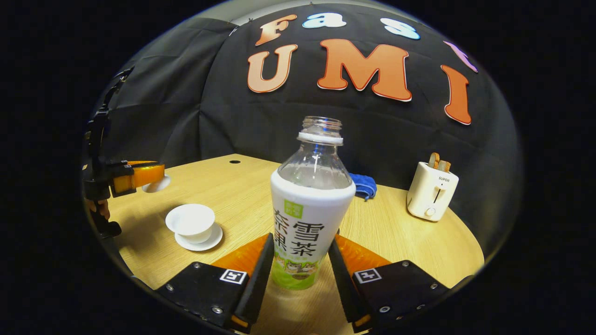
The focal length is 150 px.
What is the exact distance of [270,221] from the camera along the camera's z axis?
254 mm

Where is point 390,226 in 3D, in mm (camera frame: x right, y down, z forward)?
(184, 126, 240)

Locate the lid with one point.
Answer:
[157,184]

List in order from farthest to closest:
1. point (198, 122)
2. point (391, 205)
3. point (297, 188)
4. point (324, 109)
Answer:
point (198, 122), point (324, 109), point (391, 205), point (297, 188)

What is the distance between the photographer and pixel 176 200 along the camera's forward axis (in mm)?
260

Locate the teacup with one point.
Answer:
(191, 222)

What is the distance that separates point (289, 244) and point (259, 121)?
1.985ft

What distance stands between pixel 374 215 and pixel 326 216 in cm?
27.1

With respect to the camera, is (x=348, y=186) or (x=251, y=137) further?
(x=251, y=137)

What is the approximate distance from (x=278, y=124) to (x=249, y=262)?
55.0 cm

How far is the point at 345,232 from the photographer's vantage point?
0.760 feet

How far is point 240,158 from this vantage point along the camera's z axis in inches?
25.25

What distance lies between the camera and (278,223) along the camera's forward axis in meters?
0.085

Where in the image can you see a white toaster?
(430, 191)

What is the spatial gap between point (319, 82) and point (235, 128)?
17.85 inches

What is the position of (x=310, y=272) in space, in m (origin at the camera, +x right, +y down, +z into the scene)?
(0.010, 0.098, 0.100)

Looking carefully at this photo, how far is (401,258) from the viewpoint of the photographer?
152 millimetres

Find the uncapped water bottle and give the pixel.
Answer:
(311, 204)

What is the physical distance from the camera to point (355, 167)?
1.543ft

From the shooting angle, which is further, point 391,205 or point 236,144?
point 236,144

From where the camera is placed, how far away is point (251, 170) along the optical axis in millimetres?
507
